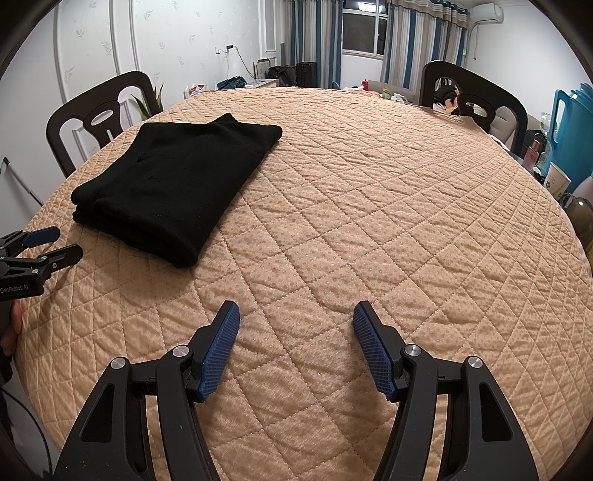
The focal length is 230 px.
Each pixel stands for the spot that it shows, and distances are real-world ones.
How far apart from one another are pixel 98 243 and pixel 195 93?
74.37 inches

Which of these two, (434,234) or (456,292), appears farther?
(434,234)

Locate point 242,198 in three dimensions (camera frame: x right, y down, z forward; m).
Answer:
(-0.044, -0.042, 0.188)

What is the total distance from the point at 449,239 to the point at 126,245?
270 millimetres

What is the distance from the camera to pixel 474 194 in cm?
20.3

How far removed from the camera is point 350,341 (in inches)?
4.35

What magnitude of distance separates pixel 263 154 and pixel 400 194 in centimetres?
13.9

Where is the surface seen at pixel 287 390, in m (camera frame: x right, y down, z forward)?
(-0.003, 0.069, 0.094)

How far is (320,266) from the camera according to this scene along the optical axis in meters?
0.142

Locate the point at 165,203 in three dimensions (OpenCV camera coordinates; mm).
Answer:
(-92, -32, 143)

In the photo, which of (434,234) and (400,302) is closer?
(400,302)

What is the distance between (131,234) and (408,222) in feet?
0.708

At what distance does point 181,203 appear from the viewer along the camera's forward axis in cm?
14.5

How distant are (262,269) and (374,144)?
0.229 m

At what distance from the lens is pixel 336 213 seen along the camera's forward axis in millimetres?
175

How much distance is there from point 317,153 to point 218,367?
0.758ft

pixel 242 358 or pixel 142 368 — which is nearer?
pixel 142 368

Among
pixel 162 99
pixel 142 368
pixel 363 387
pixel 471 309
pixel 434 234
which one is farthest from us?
pixel 162 99

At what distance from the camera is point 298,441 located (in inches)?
3.02

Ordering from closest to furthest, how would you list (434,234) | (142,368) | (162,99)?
1. (142,368)
2. (434,234)
3. (162,99)

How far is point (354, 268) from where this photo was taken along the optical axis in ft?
0.461

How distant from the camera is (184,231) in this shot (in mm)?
131

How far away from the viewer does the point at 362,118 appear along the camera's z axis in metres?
0.344
